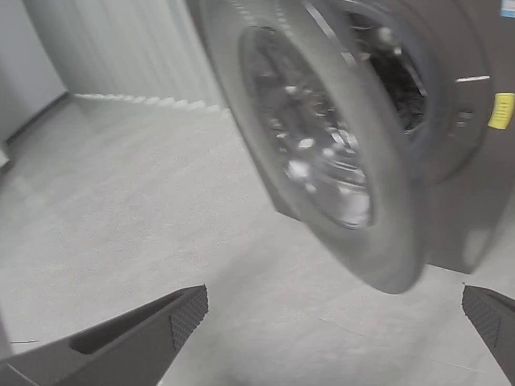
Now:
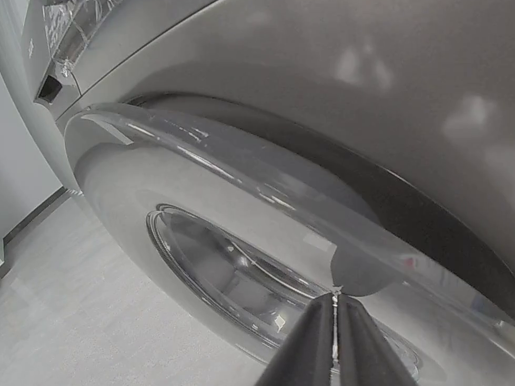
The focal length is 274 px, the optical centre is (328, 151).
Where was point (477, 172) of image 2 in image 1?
out of view
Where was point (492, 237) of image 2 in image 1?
[464, 13]
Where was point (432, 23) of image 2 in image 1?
out of view
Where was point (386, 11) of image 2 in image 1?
out of view
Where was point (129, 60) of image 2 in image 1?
out of view
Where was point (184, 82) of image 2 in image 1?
out of view
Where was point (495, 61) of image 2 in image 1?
out of view
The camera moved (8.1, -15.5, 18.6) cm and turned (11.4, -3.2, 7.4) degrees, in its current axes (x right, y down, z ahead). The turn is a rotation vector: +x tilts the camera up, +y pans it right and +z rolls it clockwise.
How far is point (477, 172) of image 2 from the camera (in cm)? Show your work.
Match in image 1: out of view, so can't triangulate
Depth ≈ 8.8 cm
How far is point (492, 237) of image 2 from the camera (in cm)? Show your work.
Match in image 1: (464, 13)
Lens distortion: too large to triangulate
Depth ≈ 10.2 cm
